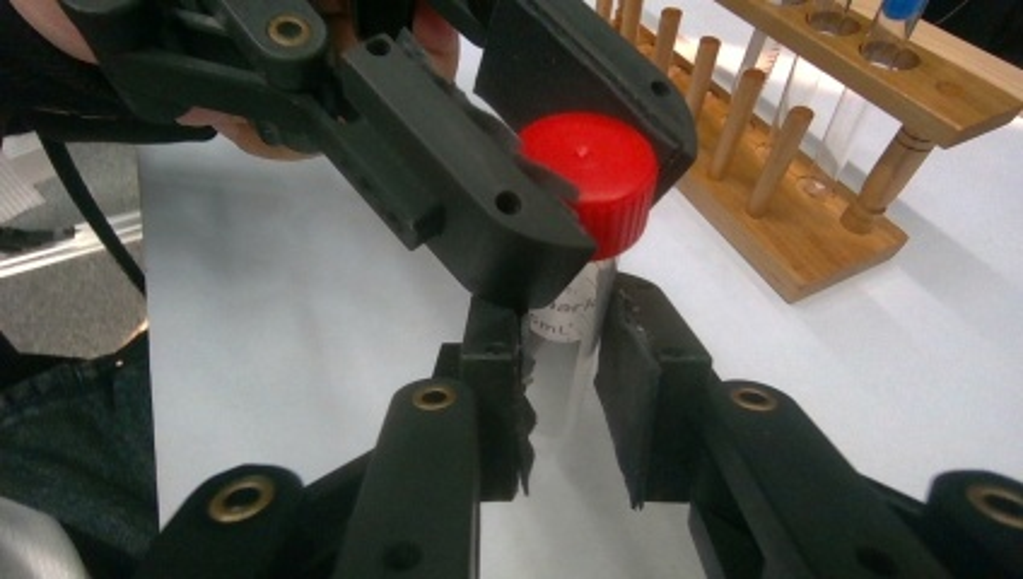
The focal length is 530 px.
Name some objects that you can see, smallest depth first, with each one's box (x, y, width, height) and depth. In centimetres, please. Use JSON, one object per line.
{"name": "wooden test tube rack", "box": [678, 0, 345, 302], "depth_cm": 24.3}
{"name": "glass test tube", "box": [799, 87, 70, 108], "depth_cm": 24.3}

